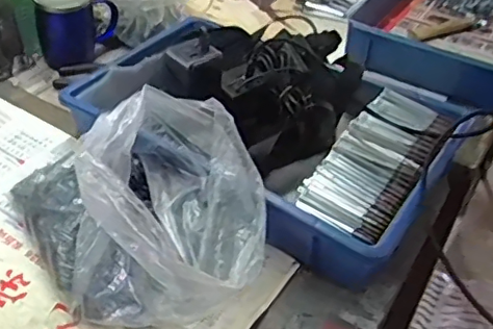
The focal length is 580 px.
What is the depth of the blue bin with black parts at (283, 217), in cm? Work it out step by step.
Endpoints: (67, 86), (379, 272)
Actual span ≈ 44.8 cm
Span in pixels = sqrt((379 - 67)^2 + (272 - 86)^2) = 363 px
Distance from the camera = focal length * actual span / span in pixels = 580 * 44.8 / 363 = 71.6 cm
